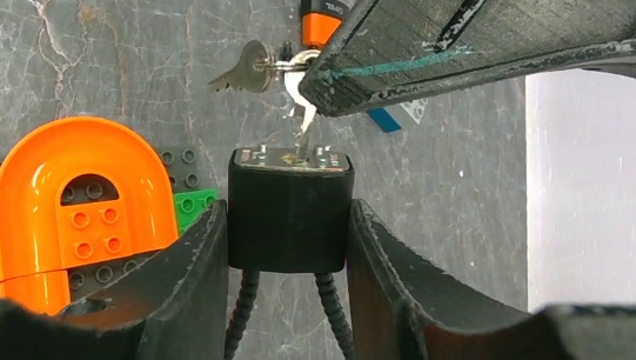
Q: Compare the surface at (595,33) with the key located at (306,132): which one is closer to the camera?
A: The surface at (595,33)
Q: Can you measure the small black lock located at (288,197) to the key located at (306,132)?
A: Approximately 2.3 centimeters
Q: What distance is the small black lock located at (288,197) from the camera at?
A: Approximately 13.3 centimeters
Q: Find the distance between the surface at (606,231) and the camera.
A: Approximately 62.2 centimeters
Q: For this photo, is the surface at (135,168) or the surface at (513,121) closer to the camera?
A: The surface at (135,168)
Q: Tell me the distance from the viewpoint to the surface at (275,293).
A: Approximately 38.1 centimeters
